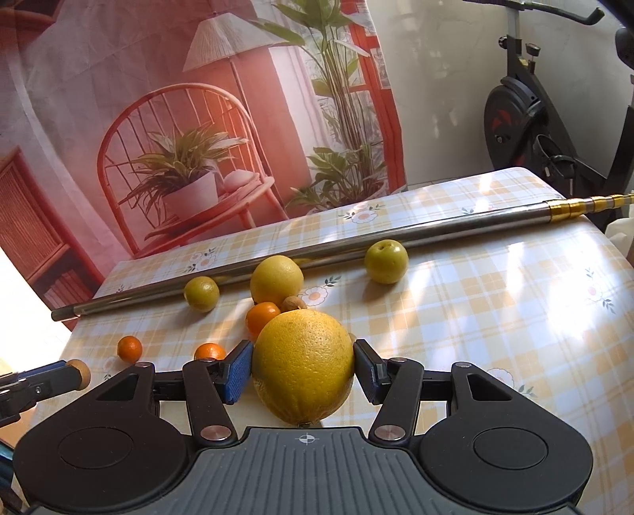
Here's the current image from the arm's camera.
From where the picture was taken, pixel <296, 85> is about 66.3 cm away.
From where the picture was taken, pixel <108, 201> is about 57.2 cm away.
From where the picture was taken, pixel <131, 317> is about 42.5 cm away.
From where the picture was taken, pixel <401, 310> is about 28.4 cm away.
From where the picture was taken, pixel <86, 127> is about 45.9 cm away.
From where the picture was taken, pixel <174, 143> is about 59.2 cm away.
